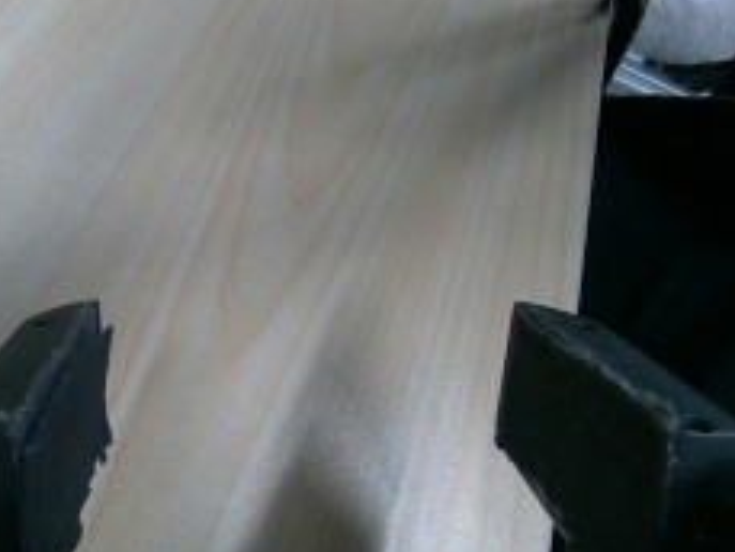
closer one? the spot at pixel (608, 219) / the spot at pixel (146, 33)
[a] the spot at pixel (608, 219) [b] the spot at pixel (146, 33)
Answer: b
Now find how far the spot at pixel (608, 219) is from the spot at pixel (17, 457).
[a] 38.4 cm [b] 25.6 cm
Answer: b
Calculate the distance from the spot at pixel (223, 197) to the spot at pixel (146, 33).
[a] 4.8 cm [b] 2.8 cm [c] 14.5 cm [d] 8.4 cm
Answer: a
Is it the spot at pixel (223, 197) or the spot at pixel (17, 457) that's farther from the camera?
[a] the spot at pixel (223, 197) [b] the spot at pixel (17, 457)
Answer: a
